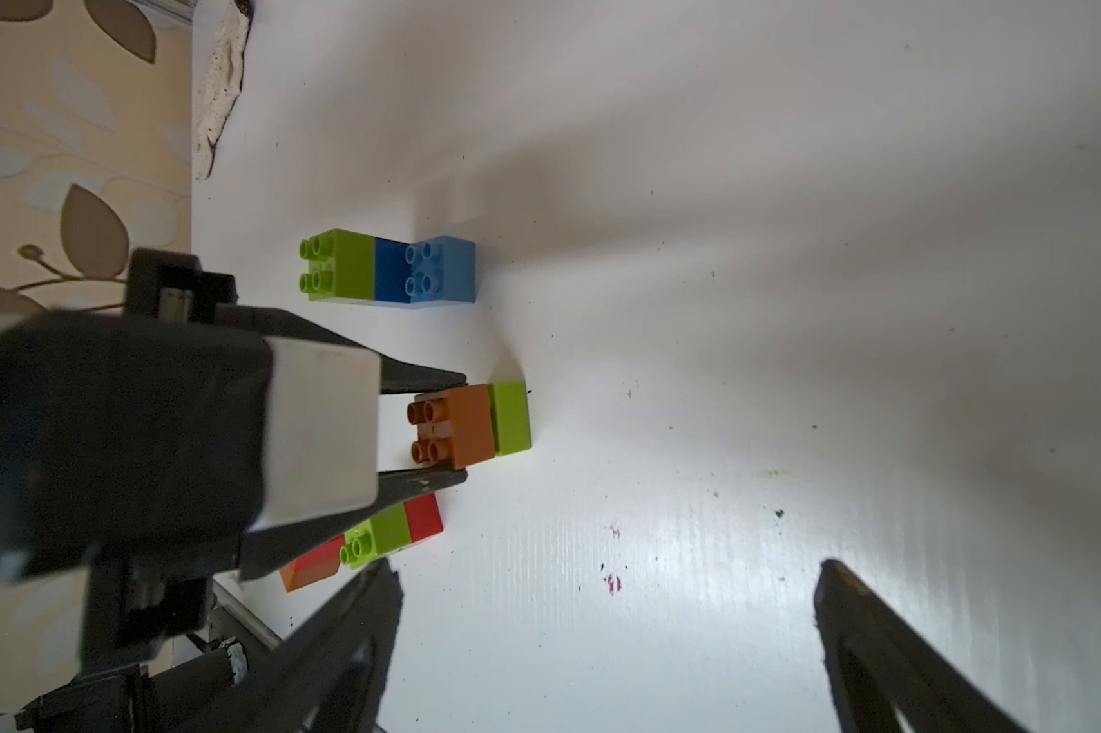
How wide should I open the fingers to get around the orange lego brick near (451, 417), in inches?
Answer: I'd say 1.3 in.
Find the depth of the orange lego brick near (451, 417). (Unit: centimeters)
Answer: The camera is 18.2 cm from the orange lego brick near (451, 417).
